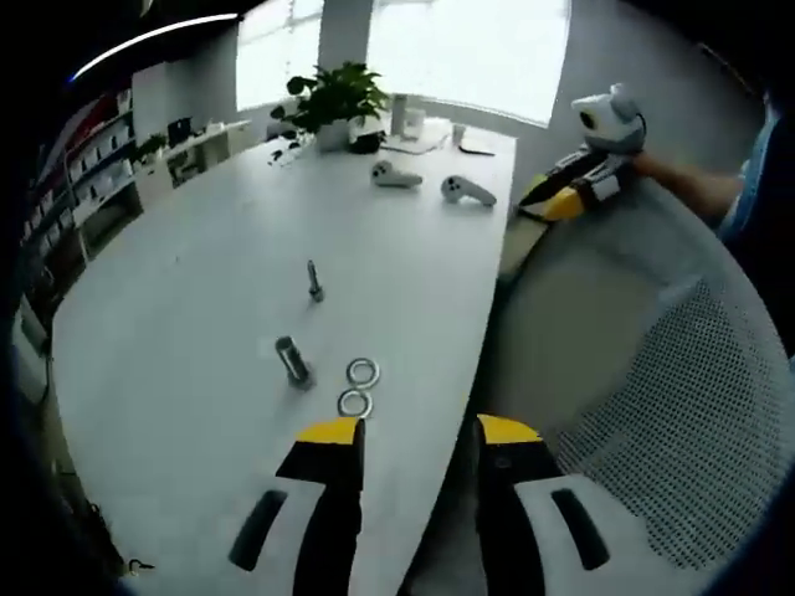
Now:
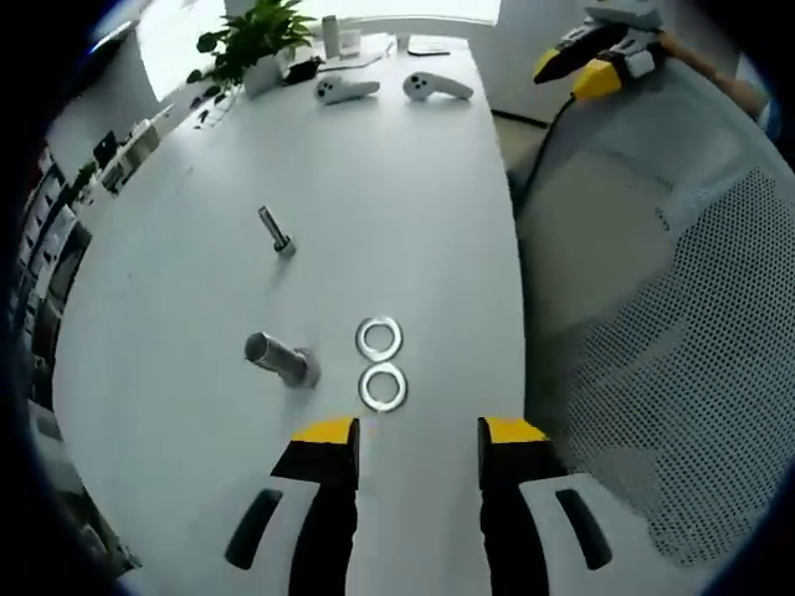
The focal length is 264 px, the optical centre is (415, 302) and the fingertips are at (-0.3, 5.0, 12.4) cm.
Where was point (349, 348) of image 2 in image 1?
[341, 373]
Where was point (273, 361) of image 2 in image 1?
[290, 359]
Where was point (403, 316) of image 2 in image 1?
[385, 360]
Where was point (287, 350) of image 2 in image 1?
[301, 358]
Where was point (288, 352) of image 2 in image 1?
[301, 359]
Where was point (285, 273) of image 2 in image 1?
[311, 311]
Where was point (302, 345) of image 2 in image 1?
[310, 361]
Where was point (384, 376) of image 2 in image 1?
[358, 398]
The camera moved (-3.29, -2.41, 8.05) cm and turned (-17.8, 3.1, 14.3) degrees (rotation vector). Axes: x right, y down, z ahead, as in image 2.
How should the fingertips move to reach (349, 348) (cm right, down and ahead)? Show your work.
Same point in image 1: (341, 373)
Lens distortion: too large to triangulate
Depth by eye ≈ 19.8 cm
Right of the camera ≈ -5.1 cm
Down from the camera ≈ 3.5 cm
From the fingertips = (right, down, depth) − fingertips = (-5.1, 3.5, 19.8) − (-0.3, 5.0, 12.4) = (-4.8, -1.5, 7.4) cm
Between the fingers? no
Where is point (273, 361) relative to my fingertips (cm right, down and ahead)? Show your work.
Same point in image 1: (290, 359)
Lens distortion: too large to triangulate
Depth by eye ≈ 13.8 cm
Right of the camera ≈ -8.4 cm
Down from the camera ≈ 3.5 cm
From the fingertips = (right, down, depth) − fingertips = (-8.4, 3.5, 13.8) − (-0.3, 5.0, 12.4) = (-8.1, -1.5, 1.4) cm
Between the fingers? no
